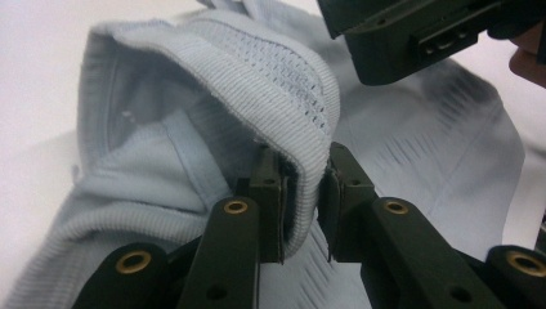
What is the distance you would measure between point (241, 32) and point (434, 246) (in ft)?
0.28

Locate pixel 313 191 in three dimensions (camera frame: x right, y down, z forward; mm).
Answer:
(13, 11, 84)

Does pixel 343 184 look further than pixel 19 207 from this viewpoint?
No

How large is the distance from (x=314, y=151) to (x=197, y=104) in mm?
53

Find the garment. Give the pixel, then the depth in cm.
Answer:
[283, 90], 8.7 cm

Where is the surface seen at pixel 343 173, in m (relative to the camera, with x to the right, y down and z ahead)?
(0.021, 0.005, 0.081)

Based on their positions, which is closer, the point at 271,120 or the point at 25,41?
the point at 271,120

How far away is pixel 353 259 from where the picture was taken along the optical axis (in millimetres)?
75

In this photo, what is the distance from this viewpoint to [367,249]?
68 millimetres

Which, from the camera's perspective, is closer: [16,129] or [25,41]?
[16,129]

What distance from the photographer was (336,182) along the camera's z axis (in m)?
0.08

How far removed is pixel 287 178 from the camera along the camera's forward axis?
85 millimetres

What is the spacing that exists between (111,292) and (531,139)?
13.69 inches

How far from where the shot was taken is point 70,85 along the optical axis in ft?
0.60

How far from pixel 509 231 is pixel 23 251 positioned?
0.29 m

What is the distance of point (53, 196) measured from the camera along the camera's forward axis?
142 millimetres

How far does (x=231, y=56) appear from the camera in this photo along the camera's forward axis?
90 mm

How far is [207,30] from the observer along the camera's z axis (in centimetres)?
9.7
